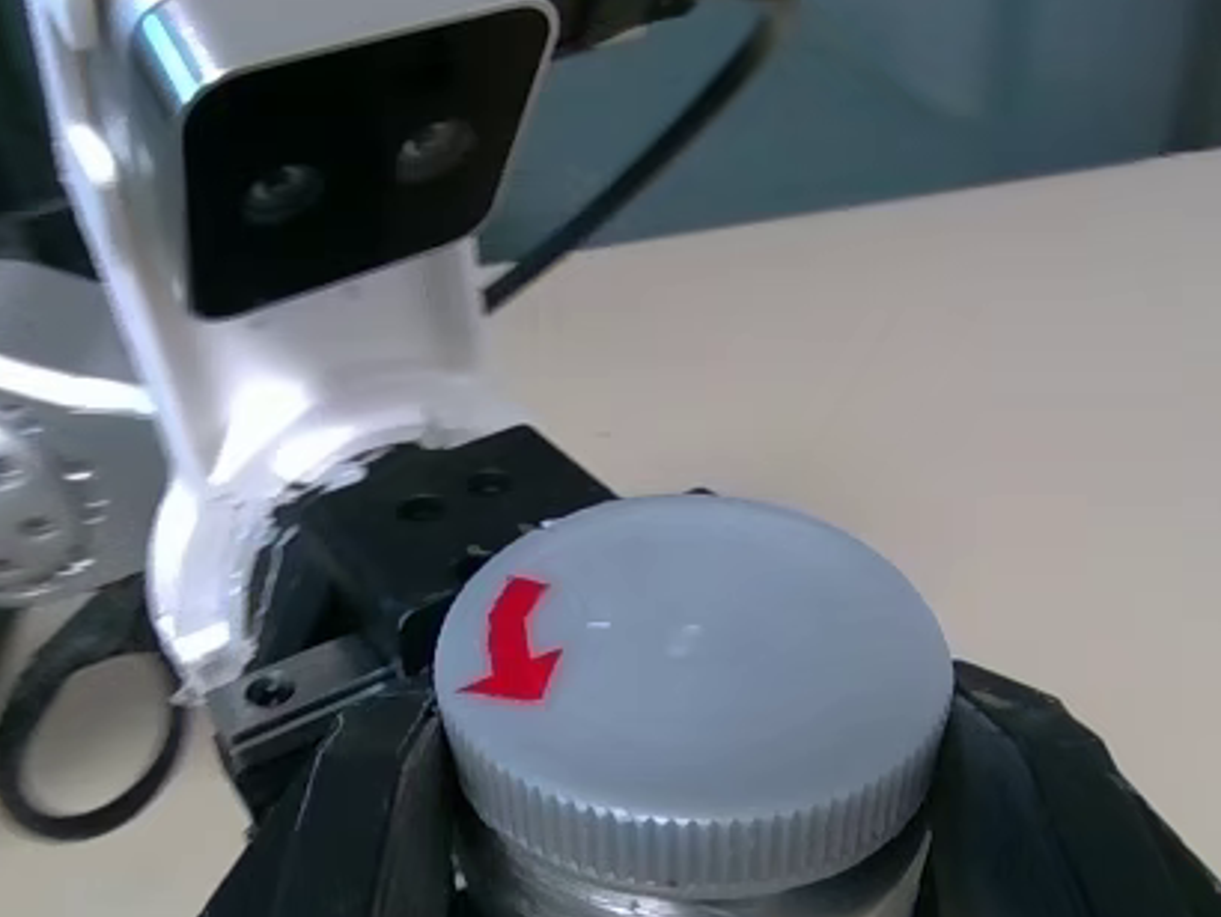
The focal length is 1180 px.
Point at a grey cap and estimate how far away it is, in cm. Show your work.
Position in the image: (692, 686)
Opposite edges: (439, 696), (951, 696)
Apparent size = 951 - 439 = 512 px
Real size: about 4.9 cm
Distance from the camera = focal length * real size / apparent size = 1180 * 4.9 / 512 = 11.3 cm
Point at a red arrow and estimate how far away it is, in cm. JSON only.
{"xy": [522, 677], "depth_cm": 11.9}
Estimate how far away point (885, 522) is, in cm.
40.9
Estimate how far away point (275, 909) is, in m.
0.087
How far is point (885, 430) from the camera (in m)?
0.455
